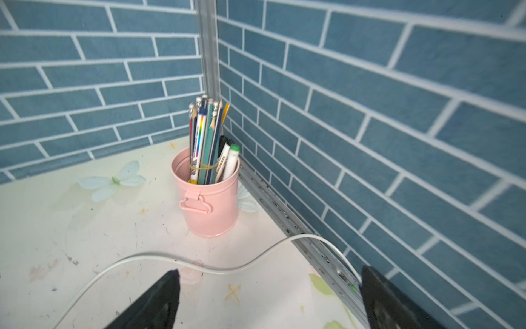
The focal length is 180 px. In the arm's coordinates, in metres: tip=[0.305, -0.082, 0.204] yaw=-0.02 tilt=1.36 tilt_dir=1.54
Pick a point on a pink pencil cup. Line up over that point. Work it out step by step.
Pink pencil cup: pixel (209, 204)
Spot straight below the gripper: below the picture
Gap right in the picture ~ -0.073 m
Gap up in the picture ~ 0.132 m
Picture right, in the arm's axes = (cos(yaw), sin(yaw)) = (cos(-0.02), sin(-0.02)) = (1.000, -0.020)
Picture up, in the arm's axes = (-sin(yaw), cos(yaw)) = (0.020, 1.000)
Move = gap right * picture right + gap up * picture up = -0.073 * (1.000, -0.020) + 0.132 * (0.020, 1.000) = (-0.070, 0.133) m
Target = tip + move = (0.305, -0.082) + (-0.070, 0.133) = (0.235, 0.051) m
Length of the move = sqrt((-0.070)**2 + 0.133**2) = 0.150 m
Lined up already (within 0.02 m)? 0.150 >= 0.02, so no
